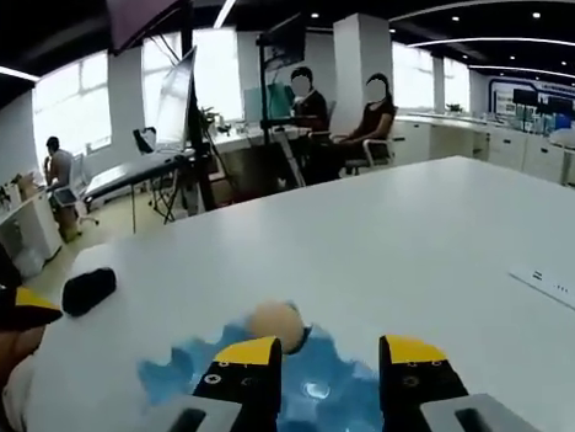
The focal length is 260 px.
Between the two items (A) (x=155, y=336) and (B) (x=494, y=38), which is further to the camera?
(B) (x=494, y=38)

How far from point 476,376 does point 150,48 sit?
513.5cm

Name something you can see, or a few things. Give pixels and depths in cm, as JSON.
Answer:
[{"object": "blue tray", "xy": [320, 399], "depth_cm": 12.3}, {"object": "egg", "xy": [277, 324], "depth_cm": 16.9}]

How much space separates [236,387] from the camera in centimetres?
6.3

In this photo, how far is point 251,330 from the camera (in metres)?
0.18

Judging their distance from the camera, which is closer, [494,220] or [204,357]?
[204,357]

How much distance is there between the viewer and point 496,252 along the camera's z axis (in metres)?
0.27

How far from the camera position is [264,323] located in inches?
6.76

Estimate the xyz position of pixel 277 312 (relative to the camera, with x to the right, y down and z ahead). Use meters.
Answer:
(-0.009, 0.067, 0.175)

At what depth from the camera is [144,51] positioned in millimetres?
3334

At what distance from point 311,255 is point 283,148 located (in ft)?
6.02

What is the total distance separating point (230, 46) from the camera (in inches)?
149.73

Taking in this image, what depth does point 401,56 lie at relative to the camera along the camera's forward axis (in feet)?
15.52

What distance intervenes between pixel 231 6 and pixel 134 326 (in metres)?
4.02

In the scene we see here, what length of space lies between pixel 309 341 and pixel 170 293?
19.7 cm

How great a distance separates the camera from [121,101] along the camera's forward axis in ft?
11.57

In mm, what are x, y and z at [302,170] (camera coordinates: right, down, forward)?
(141, -430, 2431)

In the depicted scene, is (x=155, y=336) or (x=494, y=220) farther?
(x=494, y=220)
